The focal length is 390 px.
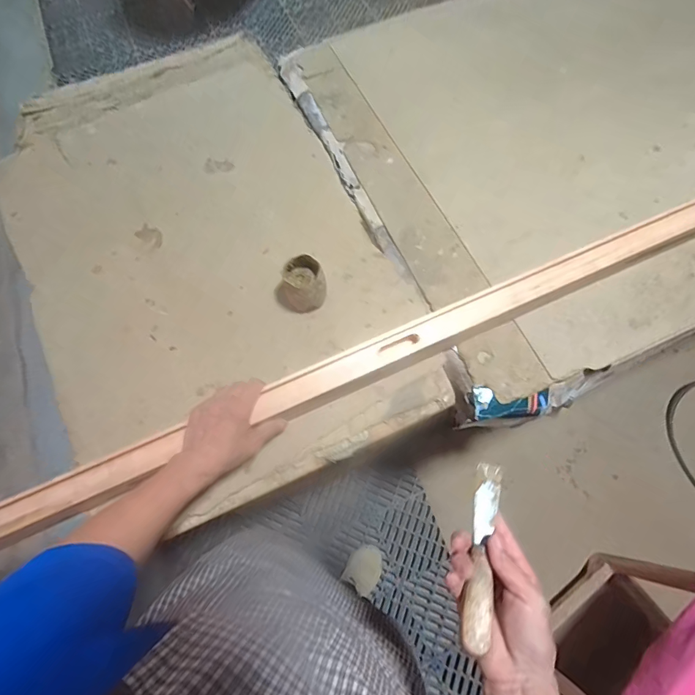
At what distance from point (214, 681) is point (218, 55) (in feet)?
3.540

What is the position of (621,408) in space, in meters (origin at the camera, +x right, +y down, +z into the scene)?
(0.916, 0.203, 1.307)

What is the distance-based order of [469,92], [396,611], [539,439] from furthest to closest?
[539,439] > [396,611] > [469,92]

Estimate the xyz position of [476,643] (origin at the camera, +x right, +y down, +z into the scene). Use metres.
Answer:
(0.107, 0.245, 0.324)

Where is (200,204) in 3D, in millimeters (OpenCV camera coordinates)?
(-264, -257, 704)

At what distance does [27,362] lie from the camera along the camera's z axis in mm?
1403

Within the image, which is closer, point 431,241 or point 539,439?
point 431,241

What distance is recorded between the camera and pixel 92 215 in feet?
2.332

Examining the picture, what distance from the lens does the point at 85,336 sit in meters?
0.602

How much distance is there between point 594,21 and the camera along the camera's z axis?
0.811m

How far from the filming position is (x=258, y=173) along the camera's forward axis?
2.372 feet

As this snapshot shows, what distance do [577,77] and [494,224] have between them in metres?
0.386

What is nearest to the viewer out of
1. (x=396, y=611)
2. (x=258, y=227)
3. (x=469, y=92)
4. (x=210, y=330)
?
(x=210, y=330)

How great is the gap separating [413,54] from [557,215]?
463 millimetres

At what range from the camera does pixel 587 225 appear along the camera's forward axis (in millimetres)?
649

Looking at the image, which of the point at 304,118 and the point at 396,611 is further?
the point at 396,611

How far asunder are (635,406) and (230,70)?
5.015 feet

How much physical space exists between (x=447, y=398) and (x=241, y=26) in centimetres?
263.5

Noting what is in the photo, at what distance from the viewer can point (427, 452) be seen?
1231 mm

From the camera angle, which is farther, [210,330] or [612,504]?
[612,504]

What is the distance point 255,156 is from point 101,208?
0.968 feet

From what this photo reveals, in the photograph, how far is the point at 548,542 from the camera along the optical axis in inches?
47.02

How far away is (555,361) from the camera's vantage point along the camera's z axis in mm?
569
